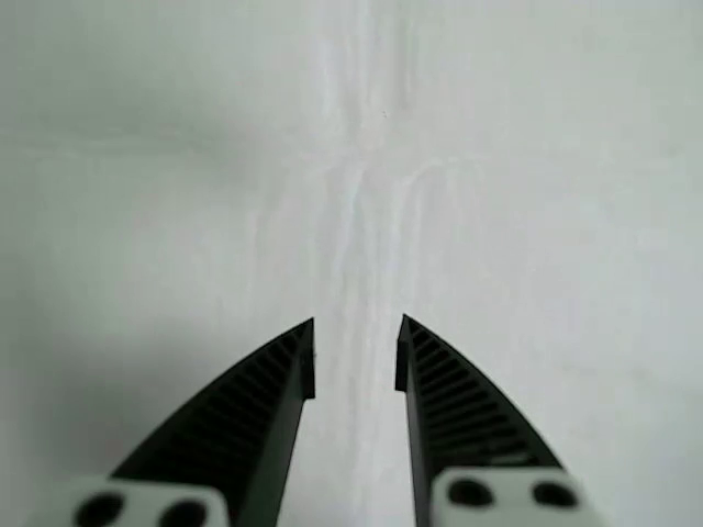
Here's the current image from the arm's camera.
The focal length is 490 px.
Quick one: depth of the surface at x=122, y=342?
Approximately 22.1 centimetres.

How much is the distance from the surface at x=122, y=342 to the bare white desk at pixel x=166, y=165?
Approximately 8.2 centimetres.

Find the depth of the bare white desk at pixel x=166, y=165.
Approximately 20.0 centimetres.

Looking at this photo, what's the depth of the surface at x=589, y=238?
Approximately 19.8 centimetres.

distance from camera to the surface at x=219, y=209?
Approximately 20.3 centimetres.

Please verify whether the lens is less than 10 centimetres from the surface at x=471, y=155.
No.

